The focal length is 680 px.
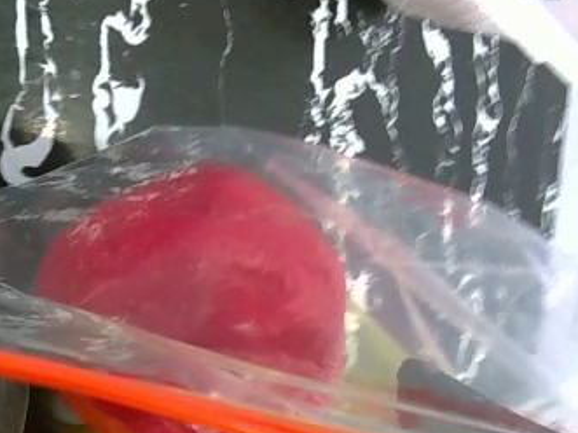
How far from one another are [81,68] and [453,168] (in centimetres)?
26.5

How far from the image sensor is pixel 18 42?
240 millimetres

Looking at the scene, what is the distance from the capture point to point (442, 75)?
16.84 inches

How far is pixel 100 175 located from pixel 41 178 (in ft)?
0.074

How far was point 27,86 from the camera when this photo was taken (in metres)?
0.244

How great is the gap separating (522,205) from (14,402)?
452 millimetres

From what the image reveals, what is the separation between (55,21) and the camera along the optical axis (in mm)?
249

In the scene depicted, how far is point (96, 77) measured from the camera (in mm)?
263

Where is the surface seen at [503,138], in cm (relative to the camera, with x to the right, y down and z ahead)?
(14.5, -5.2, 48.8)

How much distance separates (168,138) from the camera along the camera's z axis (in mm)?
288

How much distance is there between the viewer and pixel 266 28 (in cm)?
32.3

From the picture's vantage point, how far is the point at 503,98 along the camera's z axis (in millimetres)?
481

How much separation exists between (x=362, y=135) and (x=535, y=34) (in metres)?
0.116

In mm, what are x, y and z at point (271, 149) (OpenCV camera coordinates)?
(-9, -31, 331)

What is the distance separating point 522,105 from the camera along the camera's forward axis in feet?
1.643

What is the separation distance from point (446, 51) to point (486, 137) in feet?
0.243

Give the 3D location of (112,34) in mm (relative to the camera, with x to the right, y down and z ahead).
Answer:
(-69, -70, 267)
